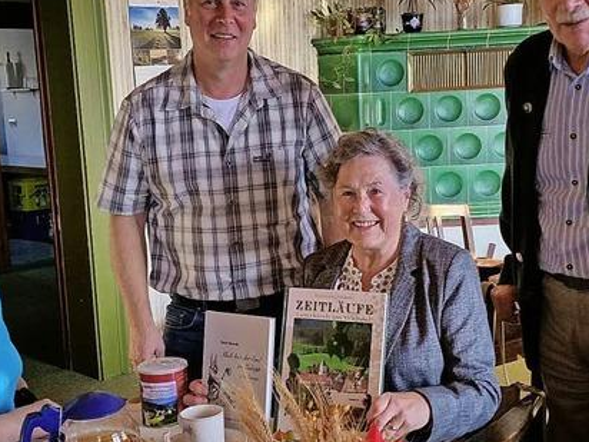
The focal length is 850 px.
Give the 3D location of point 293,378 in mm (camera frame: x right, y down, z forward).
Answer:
(-2, 307, 1650)

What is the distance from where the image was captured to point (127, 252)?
7.18 feet

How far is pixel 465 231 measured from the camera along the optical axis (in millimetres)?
4280

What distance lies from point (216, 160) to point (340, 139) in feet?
1.10

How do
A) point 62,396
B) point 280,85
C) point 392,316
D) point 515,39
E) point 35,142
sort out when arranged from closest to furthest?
1. point 392,316
2. point 280,85
3. point 62,396
4. point 515,39
5. point 35,142

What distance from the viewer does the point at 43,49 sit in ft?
14.1

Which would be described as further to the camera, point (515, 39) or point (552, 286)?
point (515, 39)

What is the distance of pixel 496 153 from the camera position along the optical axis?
5585 mm

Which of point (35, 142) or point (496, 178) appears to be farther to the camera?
point (35, 142)

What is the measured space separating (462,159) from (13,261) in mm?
3749

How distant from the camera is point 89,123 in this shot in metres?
4.24

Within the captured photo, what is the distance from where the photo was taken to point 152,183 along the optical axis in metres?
2.15

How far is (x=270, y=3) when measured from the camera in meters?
5.11

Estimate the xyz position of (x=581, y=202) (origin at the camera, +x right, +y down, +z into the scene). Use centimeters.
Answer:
(64, -4, 193)

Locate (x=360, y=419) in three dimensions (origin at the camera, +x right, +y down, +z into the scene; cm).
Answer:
(12, 36, 155)

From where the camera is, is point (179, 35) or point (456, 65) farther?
point (456, 65)

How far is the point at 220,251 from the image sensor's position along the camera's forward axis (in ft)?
6.89

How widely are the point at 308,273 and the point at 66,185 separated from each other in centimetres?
264

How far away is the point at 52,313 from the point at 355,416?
4272 mm

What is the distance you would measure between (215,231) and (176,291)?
20 centimetres

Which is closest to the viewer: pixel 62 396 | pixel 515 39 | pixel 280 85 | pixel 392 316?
pixel 392 316

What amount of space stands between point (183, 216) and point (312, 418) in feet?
3.62

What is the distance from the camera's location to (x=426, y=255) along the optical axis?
72.4 inches
